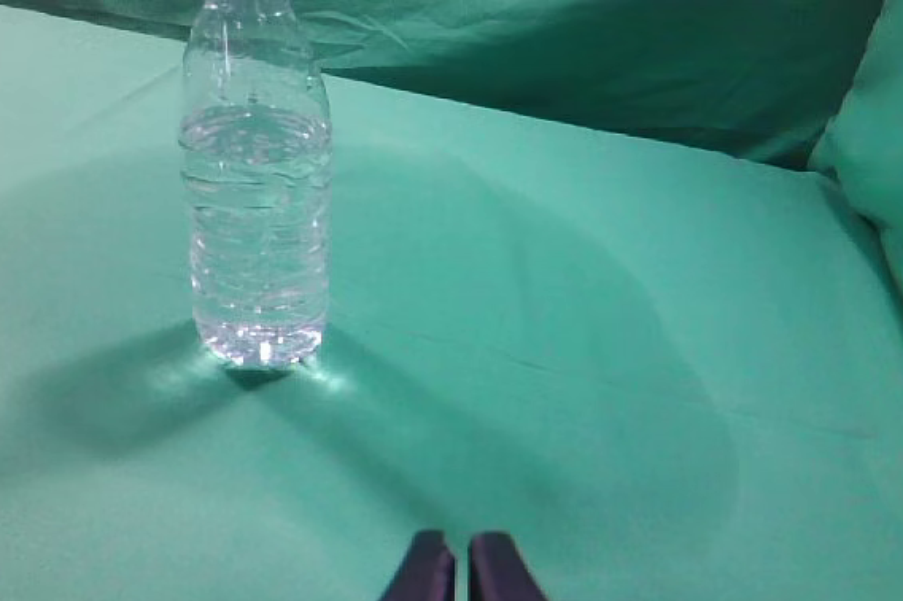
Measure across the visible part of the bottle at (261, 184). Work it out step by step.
Real span ≈ 5.6 cm
Endpoints: (185, 184), (328, 184)
Span in the image = 328 - 185 = 143 px
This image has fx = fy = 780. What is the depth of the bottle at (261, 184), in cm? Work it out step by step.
Distance from the camera = focal length * real span / span in the image = 780 * 5.6 / 143 = 30.5 cm
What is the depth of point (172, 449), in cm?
31.4
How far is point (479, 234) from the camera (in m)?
0.487
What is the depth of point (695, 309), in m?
0.448
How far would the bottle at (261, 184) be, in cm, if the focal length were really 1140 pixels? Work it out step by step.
Distance from the camera = focal length * real span / span in the image = 1140 * 5.6 / 143 = 44.6 cm
